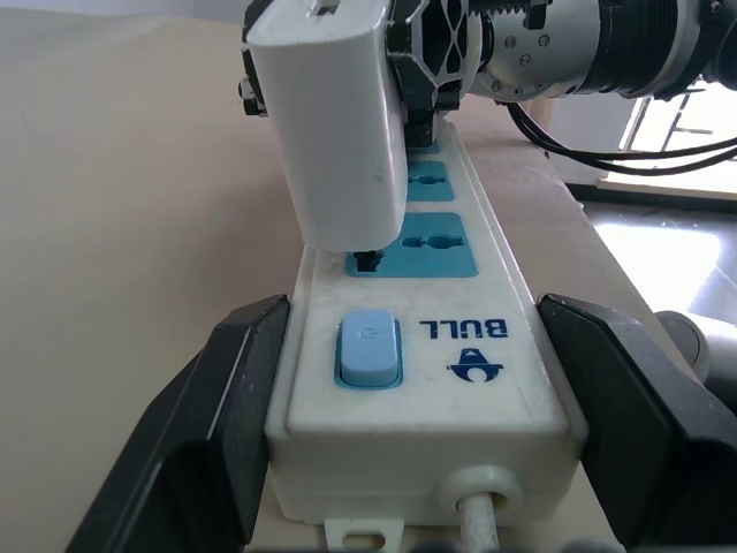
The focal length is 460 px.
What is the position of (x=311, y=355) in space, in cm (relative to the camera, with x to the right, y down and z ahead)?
(-1.1, 1.5, 9.1)

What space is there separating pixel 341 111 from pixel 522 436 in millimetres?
64

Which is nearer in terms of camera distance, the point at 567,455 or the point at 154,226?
the point at 567,455

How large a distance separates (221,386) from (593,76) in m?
0.23

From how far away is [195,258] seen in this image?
0.17 metres

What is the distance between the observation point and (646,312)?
161 millimetres

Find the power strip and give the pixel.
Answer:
(426, 345)

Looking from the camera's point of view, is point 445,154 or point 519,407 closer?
point 519,407

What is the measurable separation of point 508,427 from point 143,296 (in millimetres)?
122

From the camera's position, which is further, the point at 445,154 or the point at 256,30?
the point at 445,154

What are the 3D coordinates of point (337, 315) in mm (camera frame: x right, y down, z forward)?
(-7, 8, 101)

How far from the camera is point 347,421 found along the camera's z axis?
7.8 centimetres

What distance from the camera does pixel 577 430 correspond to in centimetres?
7.5

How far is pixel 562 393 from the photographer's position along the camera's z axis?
0.08 meters

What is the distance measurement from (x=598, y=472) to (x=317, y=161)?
0.07 m

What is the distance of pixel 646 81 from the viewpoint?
21.9 centimetres

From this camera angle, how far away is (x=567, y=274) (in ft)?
0.58

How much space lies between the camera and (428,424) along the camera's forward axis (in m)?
0.08
